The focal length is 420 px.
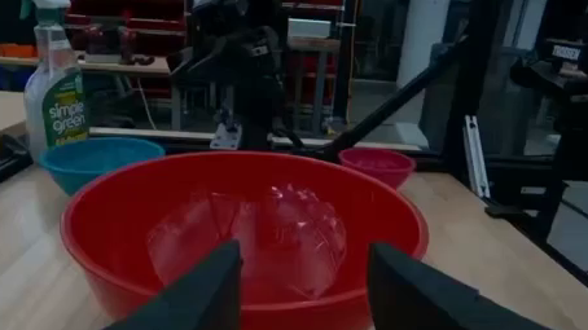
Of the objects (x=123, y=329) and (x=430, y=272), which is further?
(x=430, y=272)

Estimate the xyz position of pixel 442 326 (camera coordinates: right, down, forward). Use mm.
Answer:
(25, 27, 70)

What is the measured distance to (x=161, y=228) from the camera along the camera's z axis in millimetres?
389

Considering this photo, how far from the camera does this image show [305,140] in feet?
2.856

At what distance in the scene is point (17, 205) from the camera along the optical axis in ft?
1.720

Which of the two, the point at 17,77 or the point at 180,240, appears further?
the point at 17,77

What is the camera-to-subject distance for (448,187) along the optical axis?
72.8cm

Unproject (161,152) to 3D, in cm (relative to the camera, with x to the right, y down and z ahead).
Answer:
(-19.1, -1.8, 59.5)

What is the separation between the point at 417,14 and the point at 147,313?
17.849ft

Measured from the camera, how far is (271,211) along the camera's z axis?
410 millimetres

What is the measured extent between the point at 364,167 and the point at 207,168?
0.343 metres

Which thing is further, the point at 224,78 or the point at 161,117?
the point at 161,117

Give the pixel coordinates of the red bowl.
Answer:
[245,245]

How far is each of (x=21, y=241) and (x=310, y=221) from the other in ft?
1.052

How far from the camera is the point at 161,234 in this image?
0.385 meters

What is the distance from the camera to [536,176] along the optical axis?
82.0cm

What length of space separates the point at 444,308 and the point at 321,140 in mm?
807

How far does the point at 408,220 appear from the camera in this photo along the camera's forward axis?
0.306 m
